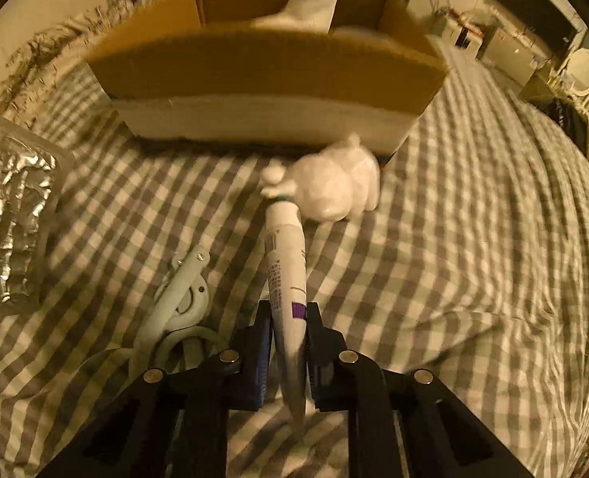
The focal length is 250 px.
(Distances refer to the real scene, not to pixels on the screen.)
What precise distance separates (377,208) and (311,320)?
0.088 meters

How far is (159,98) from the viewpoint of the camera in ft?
0.391

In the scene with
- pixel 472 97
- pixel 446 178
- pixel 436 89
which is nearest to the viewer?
pixel 436 89

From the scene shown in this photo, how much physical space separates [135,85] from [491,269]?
268 mm

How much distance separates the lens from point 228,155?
0.166 metres

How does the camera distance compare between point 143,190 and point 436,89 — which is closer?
point 436,89

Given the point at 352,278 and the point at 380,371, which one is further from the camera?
the point at 352,278

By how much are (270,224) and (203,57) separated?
96 millimetres

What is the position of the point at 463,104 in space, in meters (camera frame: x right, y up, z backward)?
(0.184, 0.147, -0.189)

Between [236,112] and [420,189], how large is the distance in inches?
5.17

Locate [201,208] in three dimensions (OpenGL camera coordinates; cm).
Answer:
(-6.3, 2.1, -15.6)

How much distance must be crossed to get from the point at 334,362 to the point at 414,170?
0.144 metres

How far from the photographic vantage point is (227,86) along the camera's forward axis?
0.113 metres

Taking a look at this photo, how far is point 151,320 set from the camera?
118 millimetres

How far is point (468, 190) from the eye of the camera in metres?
0.153

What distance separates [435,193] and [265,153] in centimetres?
12.5

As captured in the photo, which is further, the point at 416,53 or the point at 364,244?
the point at 364,244

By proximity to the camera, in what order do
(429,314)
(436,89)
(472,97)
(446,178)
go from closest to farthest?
(436,89), (429,314), (446,178), (472,97)

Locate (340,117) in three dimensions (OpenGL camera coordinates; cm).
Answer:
(2.7, 7.0, -12.7)

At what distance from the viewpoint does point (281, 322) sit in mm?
96

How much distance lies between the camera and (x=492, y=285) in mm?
128

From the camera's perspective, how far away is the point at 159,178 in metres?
0.162

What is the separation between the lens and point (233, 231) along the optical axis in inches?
6.01
